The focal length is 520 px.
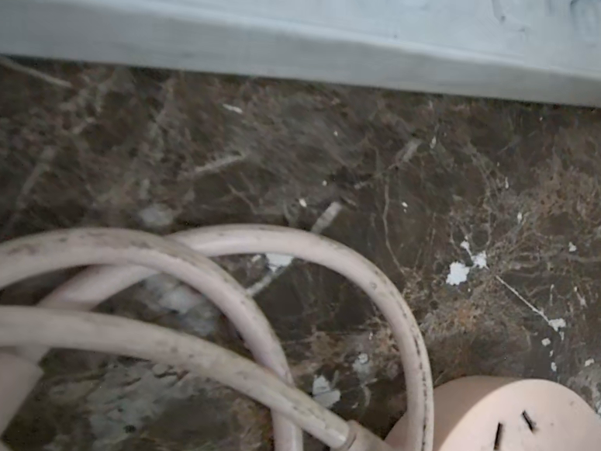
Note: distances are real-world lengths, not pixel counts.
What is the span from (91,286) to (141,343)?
0.017 metres

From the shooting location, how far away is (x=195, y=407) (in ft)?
0.456

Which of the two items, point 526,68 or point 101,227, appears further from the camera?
point 526,68

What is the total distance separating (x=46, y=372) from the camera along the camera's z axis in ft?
0.426

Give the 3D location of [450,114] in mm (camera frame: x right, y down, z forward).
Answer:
(55, -38, 191)

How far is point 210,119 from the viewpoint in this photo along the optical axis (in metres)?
0.156

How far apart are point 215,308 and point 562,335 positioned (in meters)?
0.138

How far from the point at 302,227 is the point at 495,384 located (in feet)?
0.237

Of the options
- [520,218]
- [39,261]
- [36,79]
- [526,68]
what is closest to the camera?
[39,261]

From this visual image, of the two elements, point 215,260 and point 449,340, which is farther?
point 449,340

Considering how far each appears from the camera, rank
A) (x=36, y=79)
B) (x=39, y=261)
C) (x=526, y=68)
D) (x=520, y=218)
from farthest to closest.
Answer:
(x=520, y=218) → (x=526, y=68) → (x=36, y=79) → (x=39, y=261)

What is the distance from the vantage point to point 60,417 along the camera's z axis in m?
0.129

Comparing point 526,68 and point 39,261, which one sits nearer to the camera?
point 39,261

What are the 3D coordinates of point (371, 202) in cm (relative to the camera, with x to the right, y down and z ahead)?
(2.3, -0.6, 17.0)

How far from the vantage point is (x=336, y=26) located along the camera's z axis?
141mm

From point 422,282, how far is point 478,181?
47 mm

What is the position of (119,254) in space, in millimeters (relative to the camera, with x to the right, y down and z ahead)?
(-35, 7, 127)

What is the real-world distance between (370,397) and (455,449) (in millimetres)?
33

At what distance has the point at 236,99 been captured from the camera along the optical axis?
16.0 cm

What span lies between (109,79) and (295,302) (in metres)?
0.065

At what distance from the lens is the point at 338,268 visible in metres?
0.146

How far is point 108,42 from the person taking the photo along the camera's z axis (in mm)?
134

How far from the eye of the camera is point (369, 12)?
14.6 centimetres
